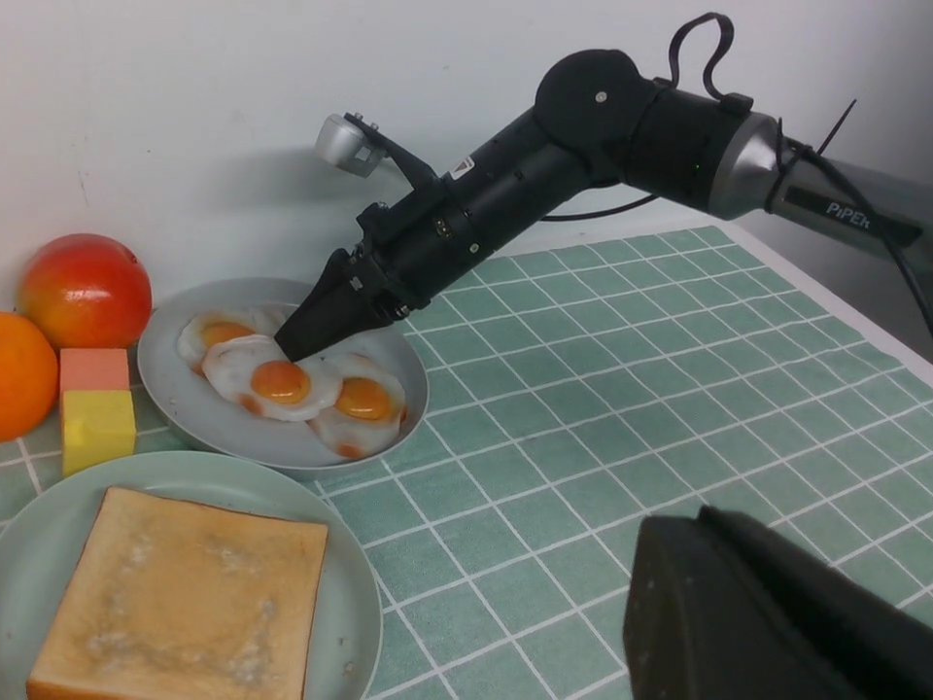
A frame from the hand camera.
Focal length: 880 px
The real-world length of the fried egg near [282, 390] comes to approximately nine centimetres.
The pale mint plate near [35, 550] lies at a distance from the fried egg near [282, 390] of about eighteen centimetres.
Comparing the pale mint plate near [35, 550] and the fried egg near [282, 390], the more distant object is the fried egg.
